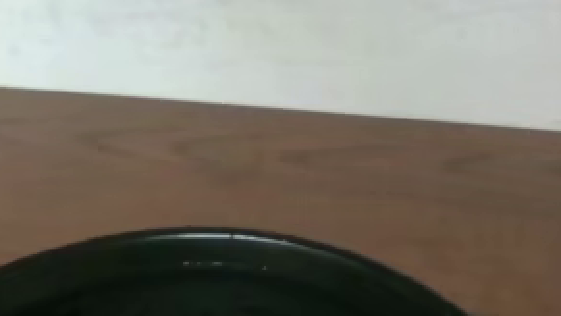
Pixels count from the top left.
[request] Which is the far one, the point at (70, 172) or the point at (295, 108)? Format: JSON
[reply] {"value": "point at (295, 108)"}
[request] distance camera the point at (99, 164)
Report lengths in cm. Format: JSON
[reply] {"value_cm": 52.9}
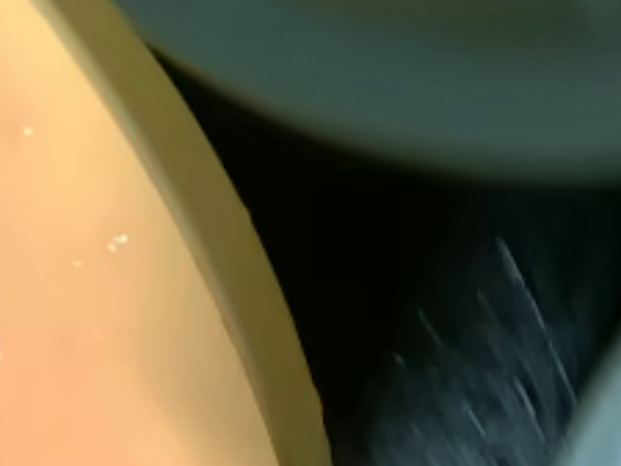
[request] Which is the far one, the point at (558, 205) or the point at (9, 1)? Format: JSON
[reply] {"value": "point at (558, 205)"}
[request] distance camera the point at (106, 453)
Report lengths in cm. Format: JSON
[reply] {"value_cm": 9.9}
